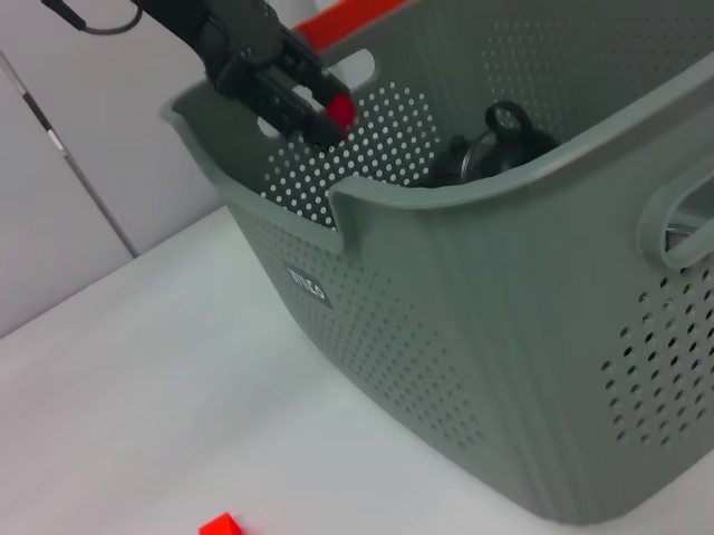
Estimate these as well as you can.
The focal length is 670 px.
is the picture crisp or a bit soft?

a bit soft and blurry

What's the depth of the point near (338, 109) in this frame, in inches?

about 17.3 inches

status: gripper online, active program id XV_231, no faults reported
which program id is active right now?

the active program id is XV_231.

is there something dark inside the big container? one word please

yes

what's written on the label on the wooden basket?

the basket looks like plastic, not wood, and its label is too blurry to read for sure

